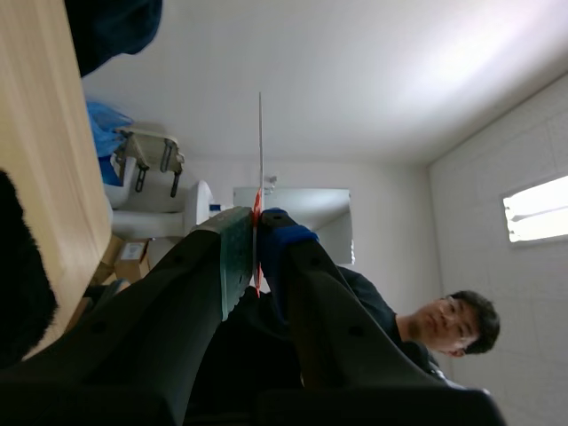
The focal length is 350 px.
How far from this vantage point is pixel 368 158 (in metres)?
2.63

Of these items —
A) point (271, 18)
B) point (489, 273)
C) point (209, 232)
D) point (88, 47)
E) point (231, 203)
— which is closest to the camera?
point (209, 232)

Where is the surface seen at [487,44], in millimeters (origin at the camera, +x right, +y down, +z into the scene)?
(828, -695, 1429)

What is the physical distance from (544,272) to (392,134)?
1139 millimetres

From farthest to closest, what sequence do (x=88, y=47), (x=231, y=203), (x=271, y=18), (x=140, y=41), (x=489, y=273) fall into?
(x=231, y=203) → (x=489, y=273) → (x=271, y=18) → (x=140, y=41) → (x=88, y=47)

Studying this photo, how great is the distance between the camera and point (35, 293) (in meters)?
0.19

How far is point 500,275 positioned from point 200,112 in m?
1.98

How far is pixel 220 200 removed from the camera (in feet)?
8.57

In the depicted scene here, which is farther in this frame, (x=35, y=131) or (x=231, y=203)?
(x=231, y=203)

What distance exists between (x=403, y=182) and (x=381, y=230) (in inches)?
16.98

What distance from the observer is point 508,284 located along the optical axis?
6.421ft

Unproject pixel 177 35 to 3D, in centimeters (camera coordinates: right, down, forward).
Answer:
(-44.9, -70.4, 137.4)

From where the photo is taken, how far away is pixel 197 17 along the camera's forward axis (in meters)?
1.28

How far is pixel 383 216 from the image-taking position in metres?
2.70

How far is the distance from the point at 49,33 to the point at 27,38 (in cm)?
5.0

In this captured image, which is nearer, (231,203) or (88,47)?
(88,47)

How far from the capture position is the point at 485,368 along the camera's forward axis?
2125 millimetres

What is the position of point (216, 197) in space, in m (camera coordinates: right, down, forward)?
(-0.544, -0.103, 2.614)

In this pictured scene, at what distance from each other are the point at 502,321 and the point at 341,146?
146.9cm

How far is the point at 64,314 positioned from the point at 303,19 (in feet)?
4.16

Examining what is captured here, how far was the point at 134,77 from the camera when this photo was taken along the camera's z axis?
162.8 cm

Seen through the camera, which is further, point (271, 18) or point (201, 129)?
point (201, 129)

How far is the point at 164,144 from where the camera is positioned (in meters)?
2.07
